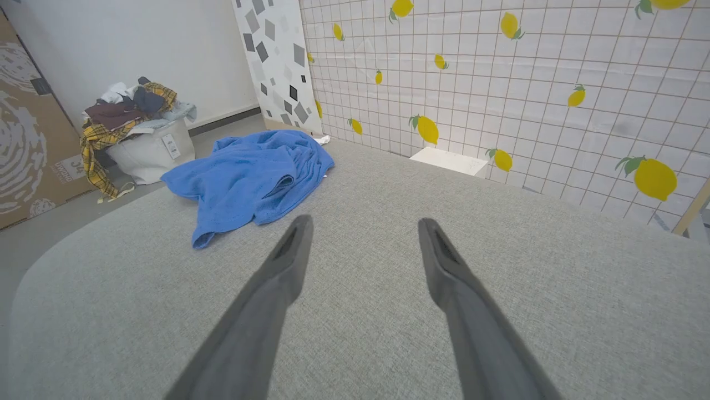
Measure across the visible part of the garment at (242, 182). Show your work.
Real size ≈ 20.0 cm
Edges: (197, 204), (321, 145)
Apparent size = √((321 - 197)² + (204 - 145)²) = 137 px
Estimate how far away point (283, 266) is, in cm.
8.3
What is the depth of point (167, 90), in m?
1.231
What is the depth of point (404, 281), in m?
0.228
